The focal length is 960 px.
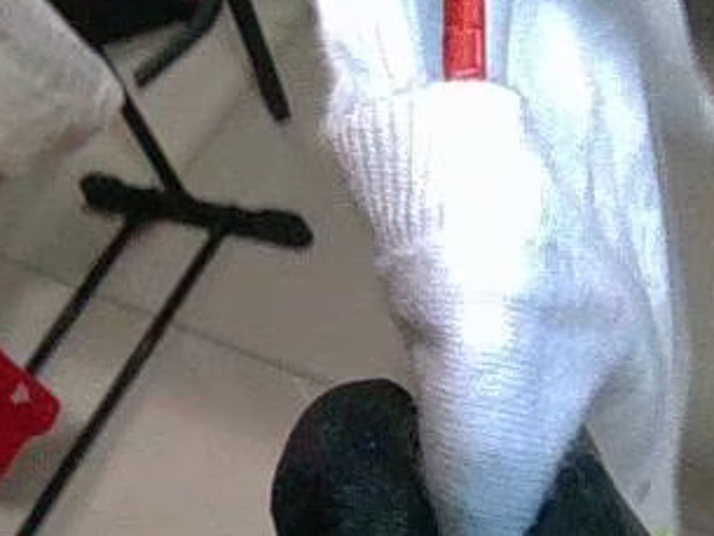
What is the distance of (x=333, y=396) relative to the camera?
0.247 feet

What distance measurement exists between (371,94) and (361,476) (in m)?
0.030

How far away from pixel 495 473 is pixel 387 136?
0.087 ft

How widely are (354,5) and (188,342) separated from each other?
41.68 inches

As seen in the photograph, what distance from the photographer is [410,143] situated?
71 mm

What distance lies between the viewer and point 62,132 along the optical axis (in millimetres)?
899

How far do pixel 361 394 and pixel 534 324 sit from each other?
1.5cm

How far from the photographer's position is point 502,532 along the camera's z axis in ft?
0.208

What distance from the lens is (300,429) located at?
74 millimetres

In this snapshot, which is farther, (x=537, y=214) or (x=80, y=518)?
(x=80, y=518)

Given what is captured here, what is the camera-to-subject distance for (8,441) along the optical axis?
919 millimetres

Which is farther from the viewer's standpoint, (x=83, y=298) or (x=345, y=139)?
(x=83, y=298)

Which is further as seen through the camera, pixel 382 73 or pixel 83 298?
pixel 83 298

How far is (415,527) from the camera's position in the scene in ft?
0.204

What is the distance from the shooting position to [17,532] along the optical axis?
1.013 meters

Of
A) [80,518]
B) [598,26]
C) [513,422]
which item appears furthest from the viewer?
[80,518]

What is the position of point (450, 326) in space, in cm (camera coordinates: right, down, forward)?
(0.6, 0.4, 6.5)

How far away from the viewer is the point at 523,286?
66 mm

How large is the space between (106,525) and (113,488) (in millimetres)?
44

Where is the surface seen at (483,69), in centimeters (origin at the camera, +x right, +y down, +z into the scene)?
(1.0, -1.6, 7.8)

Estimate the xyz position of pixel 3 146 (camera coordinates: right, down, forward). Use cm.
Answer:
(-32.0, -10.9, 86.6)

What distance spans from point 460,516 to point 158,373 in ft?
3.500

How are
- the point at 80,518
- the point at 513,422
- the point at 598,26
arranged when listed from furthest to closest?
the point at 80,518, the point at 598,26, the point at 513,422
